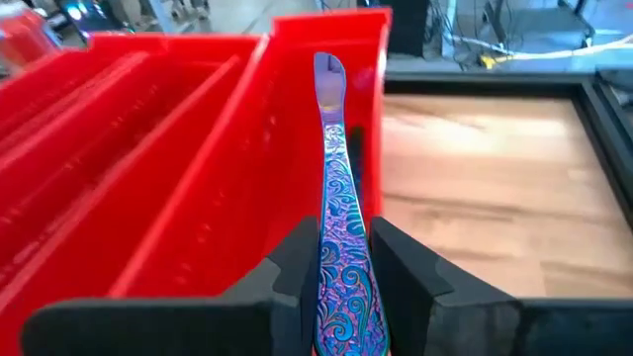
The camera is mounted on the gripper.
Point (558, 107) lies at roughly 0.308 m from the camera.
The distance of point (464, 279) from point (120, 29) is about 3.904 m.
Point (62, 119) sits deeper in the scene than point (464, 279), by 0.152 m.
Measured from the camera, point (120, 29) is 3.120 m away.
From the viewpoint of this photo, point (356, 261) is 0.091 m away.
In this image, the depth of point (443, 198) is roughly 0.254 m.
